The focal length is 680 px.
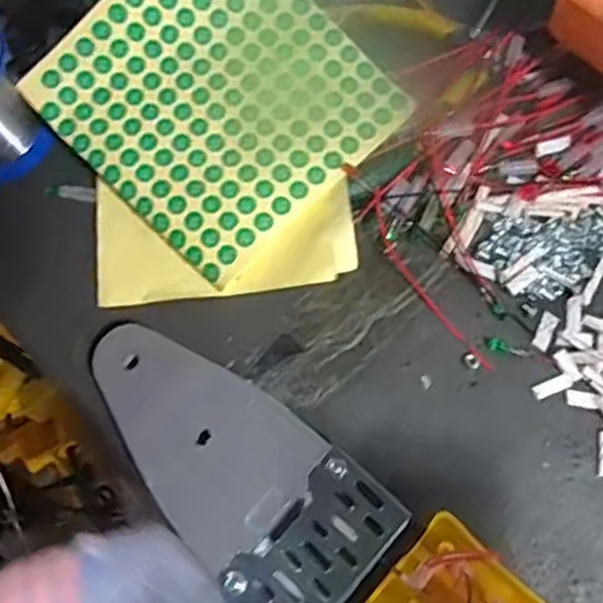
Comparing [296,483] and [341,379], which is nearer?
[296,483]

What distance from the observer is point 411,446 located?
1.038 ft

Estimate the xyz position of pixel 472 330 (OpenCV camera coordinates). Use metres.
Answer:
(0.083, 0.014, 0.328)

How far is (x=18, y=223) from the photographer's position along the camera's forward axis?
1.191 ft

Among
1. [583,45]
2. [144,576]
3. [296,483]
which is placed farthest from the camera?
[583,45]

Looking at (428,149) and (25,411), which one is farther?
(25,411)

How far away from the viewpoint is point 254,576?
0.934 feet

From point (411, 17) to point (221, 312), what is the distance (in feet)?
0.635

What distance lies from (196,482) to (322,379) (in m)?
0.073

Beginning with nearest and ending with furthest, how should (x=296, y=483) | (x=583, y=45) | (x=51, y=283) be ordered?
(x=296, y=483)
(x=583, y=45)
(x=51, y=283)

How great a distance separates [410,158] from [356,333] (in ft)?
0.312

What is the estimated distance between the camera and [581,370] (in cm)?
31.5

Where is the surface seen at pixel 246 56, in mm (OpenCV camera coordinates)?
(-29, -129, 352)

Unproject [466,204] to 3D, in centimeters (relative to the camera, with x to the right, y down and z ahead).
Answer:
(8.5, -5.0, 34.4)

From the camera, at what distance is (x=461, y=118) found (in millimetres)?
352

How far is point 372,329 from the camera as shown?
13.08 inches

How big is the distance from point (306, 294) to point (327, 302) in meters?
0.011

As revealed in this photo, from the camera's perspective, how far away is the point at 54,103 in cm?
35.0

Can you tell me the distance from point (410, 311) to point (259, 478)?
0.354ft

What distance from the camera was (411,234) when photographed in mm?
344

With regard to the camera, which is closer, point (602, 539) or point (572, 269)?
point (602, 539)

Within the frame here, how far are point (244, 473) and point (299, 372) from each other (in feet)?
0.178

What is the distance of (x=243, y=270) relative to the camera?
330mm
